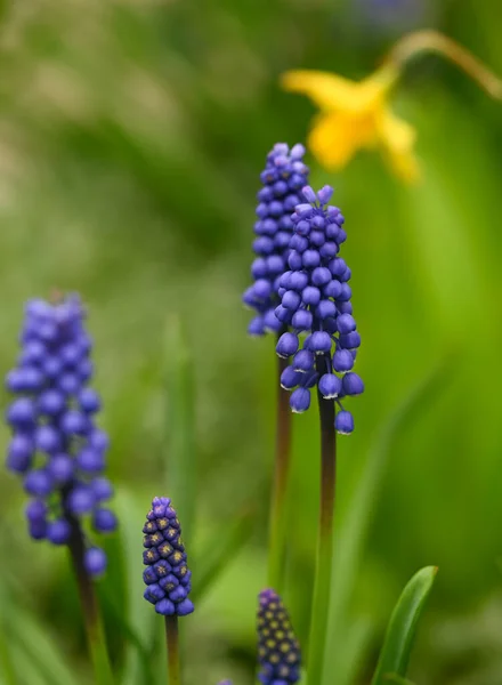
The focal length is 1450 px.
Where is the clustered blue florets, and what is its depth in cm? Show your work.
Pixel: (58, 428)
Edge pixels: (42, 300), (90, 572)
Apparent size = √((90 - 42)² + (572 - 300)²) = 276 px
Actual size ≈ 5.5 cm
Distance from the camera = focal length × actual size / apparent size = 1450 × 5.5 / 276 = 28.9 cm
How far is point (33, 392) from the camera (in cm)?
29.1
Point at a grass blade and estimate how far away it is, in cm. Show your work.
Pixel: (362, 517)
Edge pixels: (323, 682), (442, 364)
Apparent size = √((442 - 323)² + (682 - 364)²) = 340 px
Actual size ≈ 8.3 cm
Distance from the camera = focal length × actual size / apparent size = 1450 × 8.3 / 340 = 35.4 cm
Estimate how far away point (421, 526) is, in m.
0.458
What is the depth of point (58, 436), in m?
0.290
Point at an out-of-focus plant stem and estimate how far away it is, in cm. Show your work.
Pixel: (280, 486)
Edge pixels: (277, 591), (282, 331)
Apparent size = √((282 - 277)² + (591 - 331)²) = 260 px
Actual size ≈ 5.5 cm
Distance from the camera = focal length × actual size / apparent size = 1450 × 5.5 / 260 = 30.7 cm
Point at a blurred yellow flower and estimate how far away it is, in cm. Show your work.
Pixel: (356, 119)
Edge pixels: (286, 72), (418, 167)
Apparent size = √((418 - 286)² + (167 - 72)²) = 163 px
Actual size ≈ 4.5 cm
Distance from the camera = focal length × actual size / apparent size = 1450 × 4.5 / 163 = 40.0 cm
